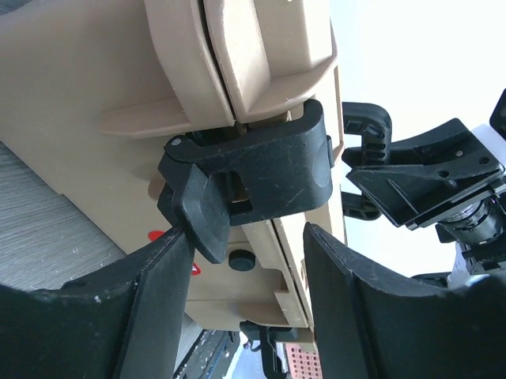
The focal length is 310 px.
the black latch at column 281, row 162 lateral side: Right.
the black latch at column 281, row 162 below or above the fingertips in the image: Above.
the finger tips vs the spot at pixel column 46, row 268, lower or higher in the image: Higher.
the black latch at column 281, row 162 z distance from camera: 4.9 in.
